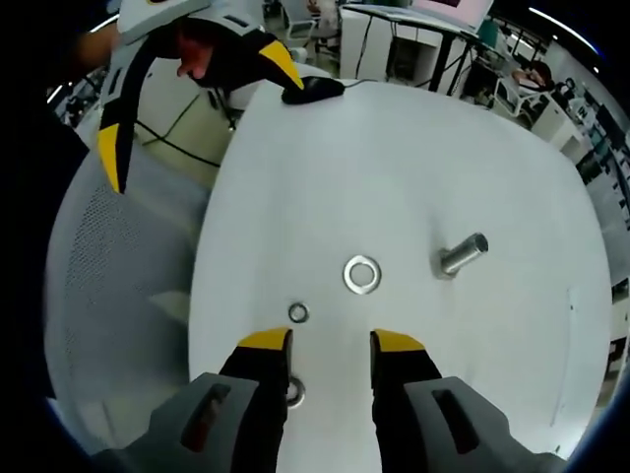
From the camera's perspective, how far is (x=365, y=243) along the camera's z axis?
7.77 inches

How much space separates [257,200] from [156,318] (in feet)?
0.559

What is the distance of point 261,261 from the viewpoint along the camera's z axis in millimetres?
193

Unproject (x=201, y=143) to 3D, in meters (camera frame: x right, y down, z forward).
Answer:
(-0.970, -0.782, 1.336)

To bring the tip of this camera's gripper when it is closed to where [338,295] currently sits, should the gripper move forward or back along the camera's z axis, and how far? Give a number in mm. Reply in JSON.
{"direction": "forward", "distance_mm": 54}

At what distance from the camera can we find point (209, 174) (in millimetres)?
1188

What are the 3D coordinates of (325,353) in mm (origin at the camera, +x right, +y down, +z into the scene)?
(2, 96, 160)

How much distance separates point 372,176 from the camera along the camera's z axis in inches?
8.98

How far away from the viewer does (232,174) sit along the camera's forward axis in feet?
0.773

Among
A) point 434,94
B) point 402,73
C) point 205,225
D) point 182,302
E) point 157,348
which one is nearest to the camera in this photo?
point 157,348

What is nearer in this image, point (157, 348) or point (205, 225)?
point (157, 348)

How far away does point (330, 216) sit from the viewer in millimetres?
209

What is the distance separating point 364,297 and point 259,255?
106 millimetres

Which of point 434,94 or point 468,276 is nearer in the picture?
point 468,276

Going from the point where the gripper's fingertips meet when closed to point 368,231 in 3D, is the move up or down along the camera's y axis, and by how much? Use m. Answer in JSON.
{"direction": "up", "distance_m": 0.072}

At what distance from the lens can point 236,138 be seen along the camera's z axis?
26.4cm

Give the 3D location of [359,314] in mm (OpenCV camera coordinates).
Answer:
(32, 64, 173)

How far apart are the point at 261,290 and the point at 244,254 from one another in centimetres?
4.0

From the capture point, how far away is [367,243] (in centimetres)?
19.7

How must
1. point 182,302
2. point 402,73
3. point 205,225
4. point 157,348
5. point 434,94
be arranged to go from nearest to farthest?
point 157,348 → point 182,302 → point 205,225 → point 434,94 → point 402,73

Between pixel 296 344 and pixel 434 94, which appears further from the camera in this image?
pixel 434 94

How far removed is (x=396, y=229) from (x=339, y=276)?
0.076 meters

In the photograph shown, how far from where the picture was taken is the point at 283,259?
193 millimetres

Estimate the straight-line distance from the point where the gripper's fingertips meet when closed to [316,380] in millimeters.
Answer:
64

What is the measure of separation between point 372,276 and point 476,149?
295 millimetres

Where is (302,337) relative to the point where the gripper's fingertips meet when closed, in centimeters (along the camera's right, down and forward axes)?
(-2.1, 2.1, 4.1)

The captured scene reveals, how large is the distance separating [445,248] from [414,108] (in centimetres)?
26.3
